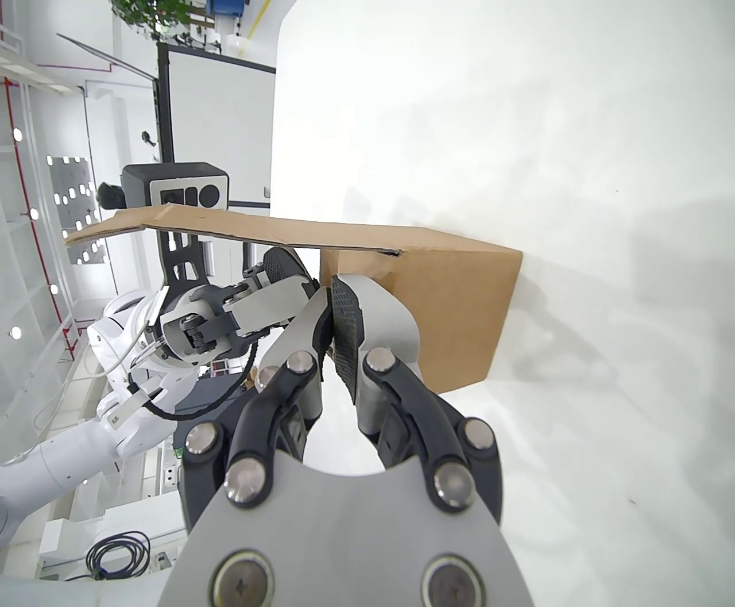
pixel [363, 221] vs the carton at [460, 311] nearer camera ... the carton at [460, 311]
pixel [538, 539] range from camera ... 5 inches
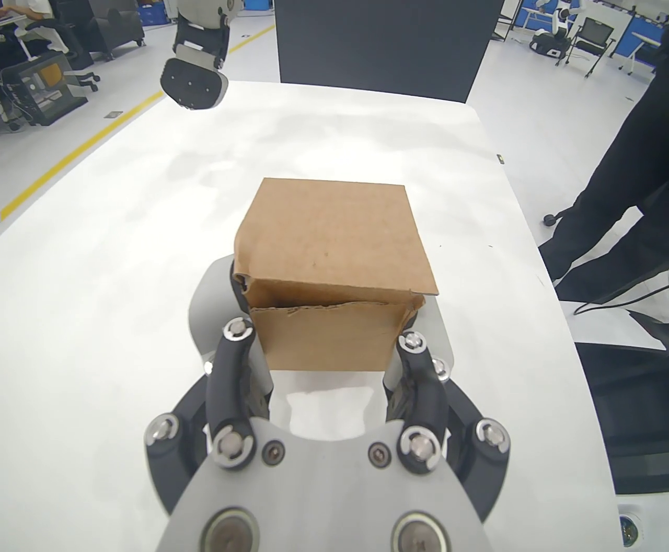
the dark panel at [377, 48] vs the brown carton at [335, 246] nearer camera ... the brown carton
pixel [154, 332] range from camera ... 8 inches
